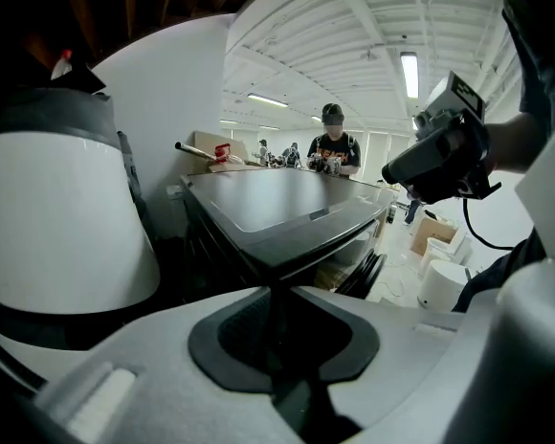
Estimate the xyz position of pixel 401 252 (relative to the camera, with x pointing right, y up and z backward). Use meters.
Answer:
(2.161, -0.550, -2.046)

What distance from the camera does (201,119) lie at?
43.98 inches

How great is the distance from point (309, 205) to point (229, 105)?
5.58 metres

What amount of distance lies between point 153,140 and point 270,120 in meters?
5.47

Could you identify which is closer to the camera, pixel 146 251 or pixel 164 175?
pixel 146 251

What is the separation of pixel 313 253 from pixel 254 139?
258.60 inches

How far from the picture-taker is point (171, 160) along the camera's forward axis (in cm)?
108.9

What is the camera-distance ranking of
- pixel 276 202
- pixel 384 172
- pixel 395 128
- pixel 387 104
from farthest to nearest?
pixel 395 128 > pixel 387 104 > pixel 276 202 > pixel 384 172

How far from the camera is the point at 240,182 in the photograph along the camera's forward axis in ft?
1.14

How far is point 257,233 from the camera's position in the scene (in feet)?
0.49

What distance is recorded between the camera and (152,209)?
1.11m

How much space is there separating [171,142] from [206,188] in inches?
50.26

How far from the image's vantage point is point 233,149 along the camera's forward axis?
1355 mm

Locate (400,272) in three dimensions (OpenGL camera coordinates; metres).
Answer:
(1.738, -0.733, -1.629)

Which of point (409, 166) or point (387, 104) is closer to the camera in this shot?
point (409, 166)

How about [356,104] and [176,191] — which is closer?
[176,191]

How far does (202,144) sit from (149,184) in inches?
23.80

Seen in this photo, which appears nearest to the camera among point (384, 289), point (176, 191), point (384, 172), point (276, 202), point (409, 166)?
point (409, 166)

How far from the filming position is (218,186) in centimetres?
30.0

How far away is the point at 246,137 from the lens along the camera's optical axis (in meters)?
5.39

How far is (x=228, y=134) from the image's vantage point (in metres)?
5.00

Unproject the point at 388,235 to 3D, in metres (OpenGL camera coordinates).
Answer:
(2.276, -0.304, -2.518)

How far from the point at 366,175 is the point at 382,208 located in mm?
6047
